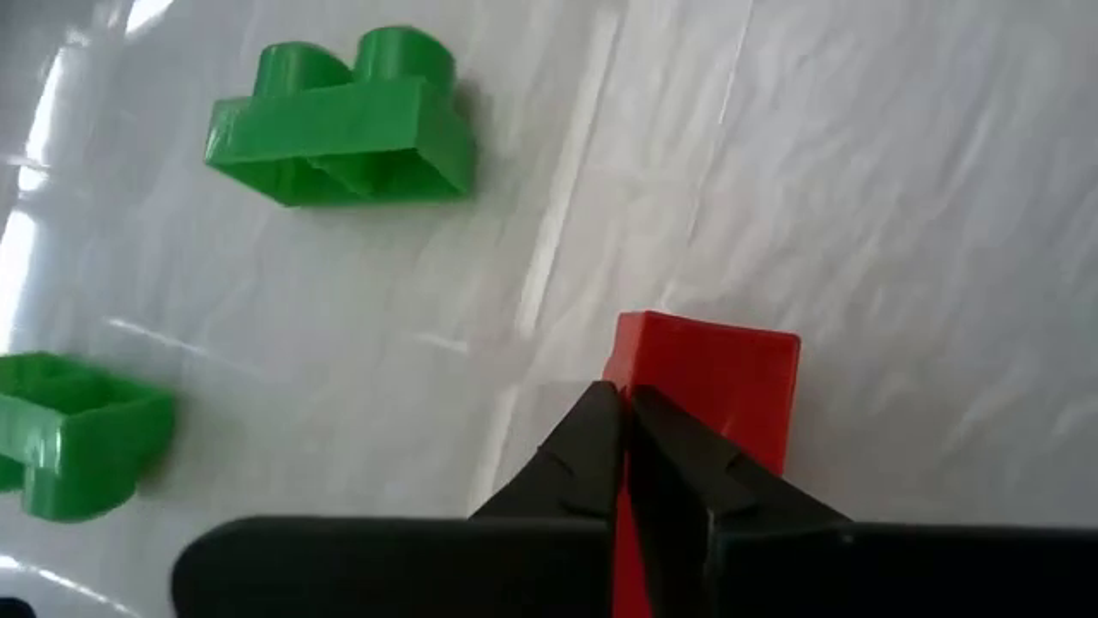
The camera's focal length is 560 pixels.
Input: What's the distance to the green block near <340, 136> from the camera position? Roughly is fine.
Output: Along the camera's viewing axis, the green block near <340, 136> is 5 inches out.
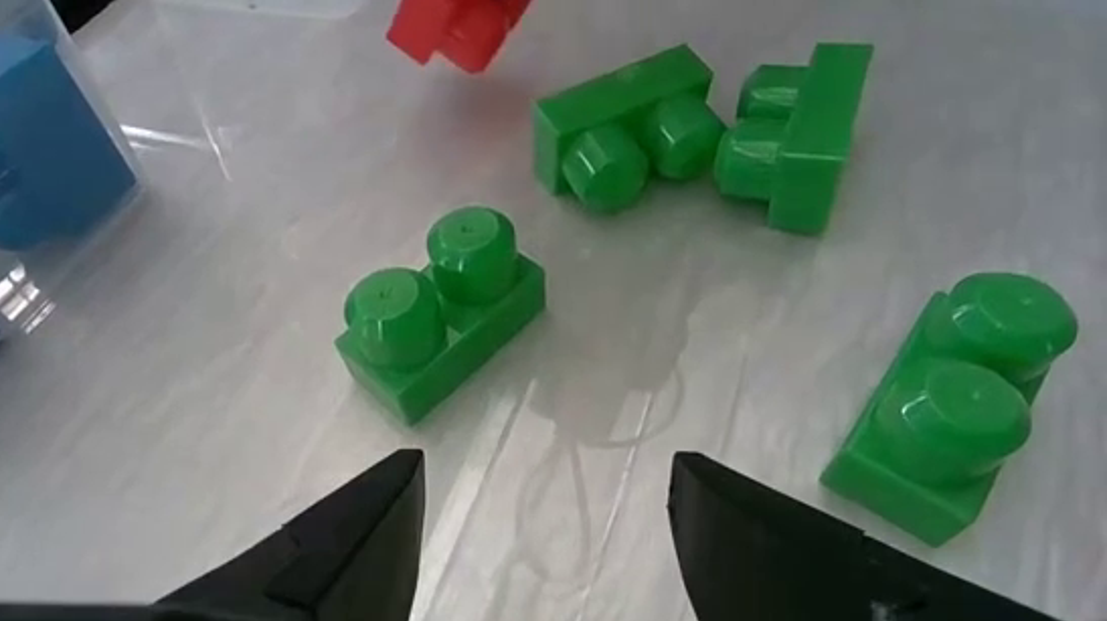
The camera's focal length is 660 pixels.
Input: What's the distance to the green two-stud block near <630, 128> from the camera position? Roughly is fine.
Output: Along the camera's viewing axis, the green two-stud block near <630, 128> is 9 inches out.
